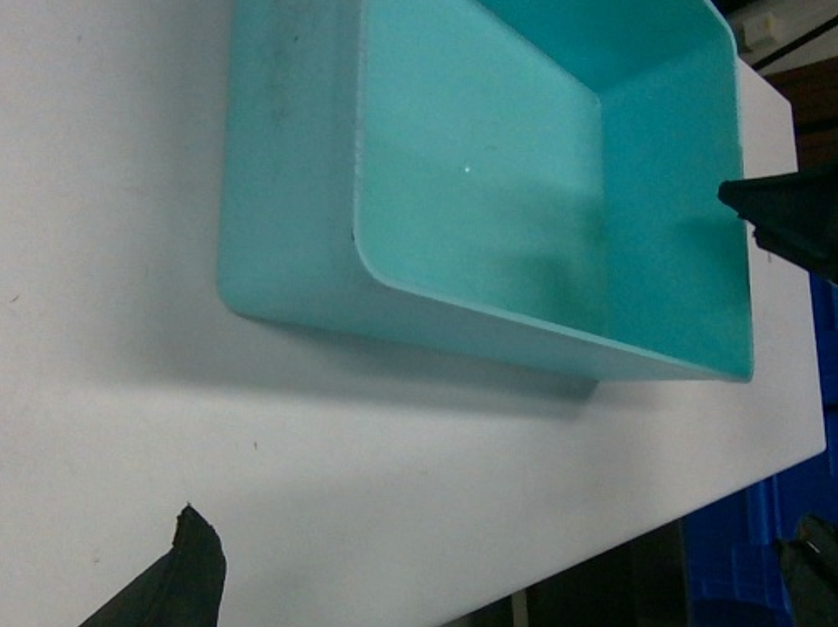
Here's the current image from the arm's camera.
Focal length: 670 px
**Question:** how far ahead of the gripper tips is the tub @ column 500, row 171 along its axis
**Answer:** 33.7 cm along the approach axis.

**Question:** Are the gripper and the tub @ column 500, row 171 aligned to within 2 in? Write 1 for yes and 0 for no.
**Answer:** 1

